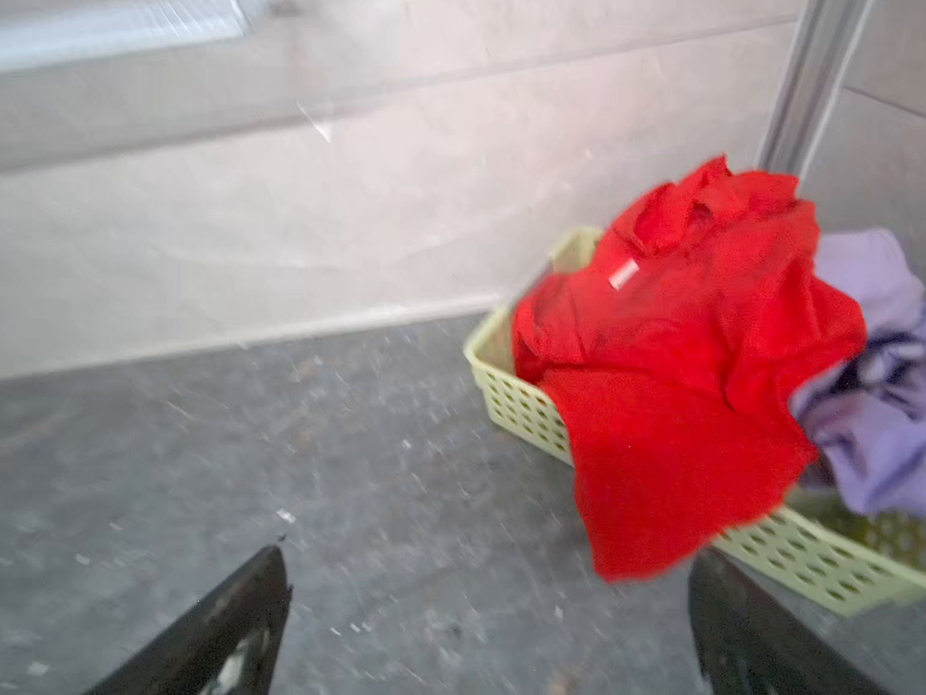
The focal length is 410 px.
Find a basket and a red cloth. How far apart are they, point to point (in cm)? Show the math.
Basket: at (856, 562), depth ≈ 20.8 cm
Red cloth: at (670, 363), depth ≈ 29.3 cm
Offset in the image plane ≈ 10.6 cm
Depth offset = 29.3 - 20.8 = 8.5 cm
Total distance = √(offset in the image plane² + depth offset²) = √(10.6² + 8.5²) = 13.6 cm
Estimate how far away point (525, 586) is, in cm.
28.0
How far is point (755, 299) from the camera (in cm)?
24.6
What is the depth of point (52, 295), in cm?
46.2
